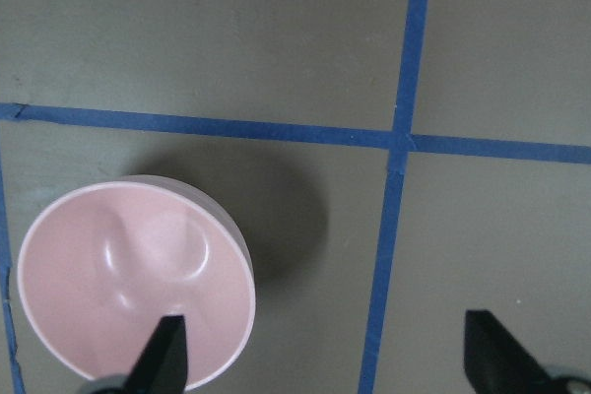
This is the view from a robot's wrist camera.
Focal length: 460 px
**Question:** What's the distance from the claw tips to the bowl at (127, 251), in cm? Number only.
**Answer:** 15.8

